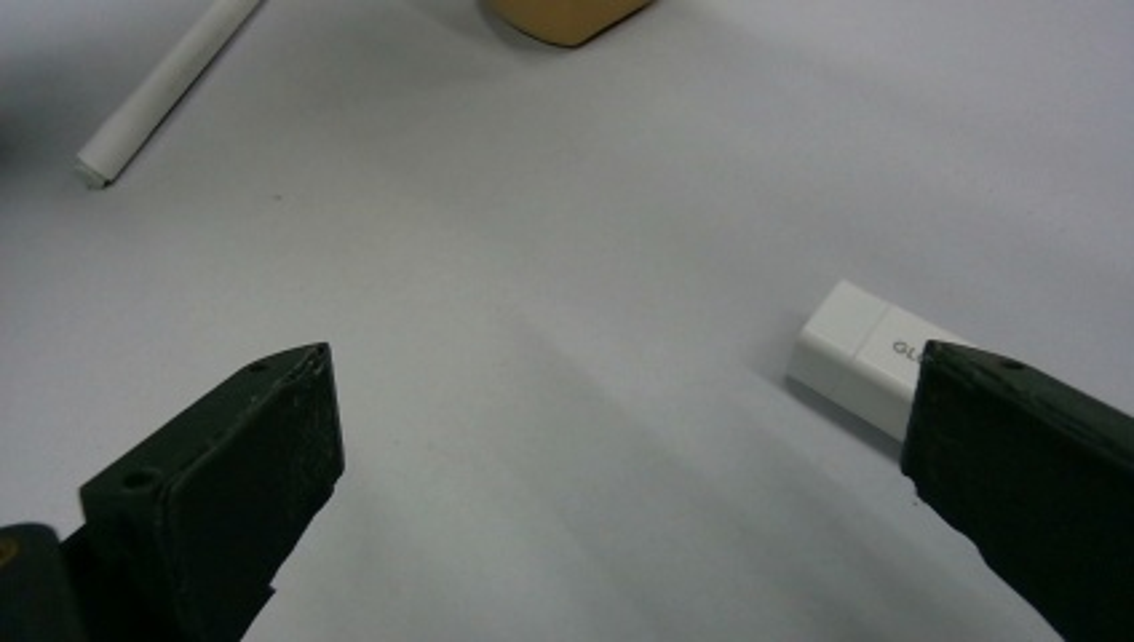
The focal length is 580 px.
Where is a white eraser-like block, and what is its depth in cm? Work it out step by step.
Position in the image: (870, 354)
Endpoints: (843, 408), (900, 308)
Size in the image = √((900 − 843)² + (408 − 308)²) = 115 px
Actual size ≈ 2.4 cm
Depth = focal length × actual size / size in the image = 580 × 2.4 / 115 = 12.1 cm
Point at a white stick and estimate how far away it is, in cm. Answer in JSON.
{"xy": [167, 86], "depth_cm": 22.6}
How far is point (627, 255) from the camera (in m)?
0.163
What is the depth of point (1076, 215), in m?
0.150
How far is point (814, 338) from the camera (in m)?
0.122
